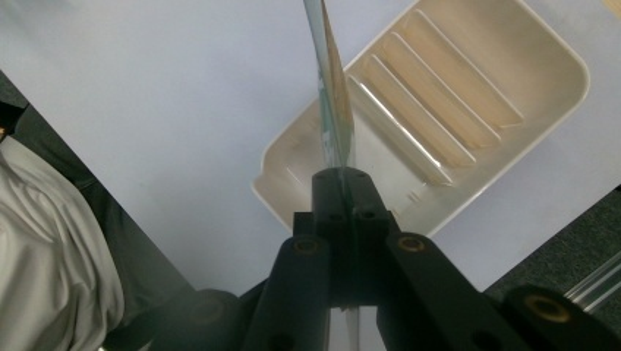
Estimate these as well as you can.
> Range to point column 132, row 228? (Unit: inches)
approximately 18.8 inches
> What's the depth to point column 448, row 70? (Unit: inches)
approximately 11.3 inches
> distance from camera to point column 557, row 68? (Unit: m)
approximately 0.236 meters
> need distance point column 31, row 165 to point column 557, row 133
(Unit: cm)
approximately 67.7 centimeters
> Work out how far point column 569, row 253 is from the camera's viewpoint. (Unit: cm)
approximately 97.2 centimeters
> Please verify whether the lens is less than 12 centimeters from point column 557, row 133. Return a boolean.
false
